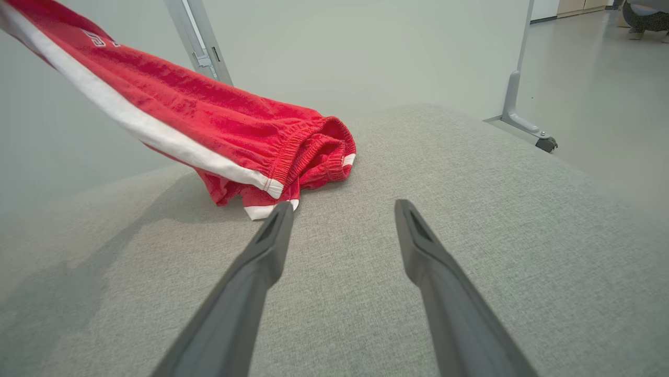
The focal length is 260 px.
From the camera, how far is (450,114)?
43.7 cm

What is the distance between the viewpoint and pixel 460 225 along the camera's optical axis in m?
0.229

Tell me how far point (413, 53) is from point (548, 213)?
70.6 centimetres

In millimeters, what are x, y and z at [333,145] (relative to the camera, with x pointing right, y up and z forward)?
(1, 45, 279)

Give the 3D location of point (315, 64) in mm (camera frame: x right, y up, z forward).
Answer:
(-49, 341, 711)

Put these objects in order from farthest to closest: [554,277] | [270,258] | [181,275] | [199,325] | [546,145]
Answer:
1. [546,145]
2. [181,275]
3. [554,277]
4. [270,258]
5. [199,325]

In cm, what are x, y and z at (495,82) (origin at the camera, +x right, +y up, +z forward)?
(60.6, 38.9, 94.7)

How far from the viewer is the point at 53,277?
0.816ft

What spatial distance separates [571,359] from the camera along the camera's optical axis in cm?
13.8

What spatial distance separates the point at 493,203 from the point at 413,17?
698 mm

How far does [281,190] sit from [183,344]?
207mm

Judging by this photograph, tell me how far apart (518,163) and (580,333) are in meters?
0.196

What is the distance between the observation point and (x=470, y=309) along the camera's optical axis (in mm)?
63

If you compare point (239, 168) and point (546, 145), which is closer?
point (239, 168)

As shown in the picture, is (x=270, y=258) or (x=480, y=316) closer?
(x=480, y=316)

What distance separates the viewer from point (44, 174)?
637 millimetres

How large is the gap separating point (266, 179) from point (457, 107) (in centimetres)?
91.3

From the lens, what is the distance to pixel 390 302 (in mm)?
182

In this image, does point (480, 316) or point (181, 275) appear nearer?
point (480, 316)

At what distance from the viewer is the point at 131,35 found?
21.87 inches

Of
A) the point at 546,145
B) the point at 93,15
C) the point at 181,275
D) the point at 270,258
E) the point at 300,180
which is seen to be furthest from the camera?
the point at 546,145

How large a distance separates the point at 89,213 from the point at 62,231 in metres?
0.035

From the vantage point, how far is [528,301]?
0.170 metres
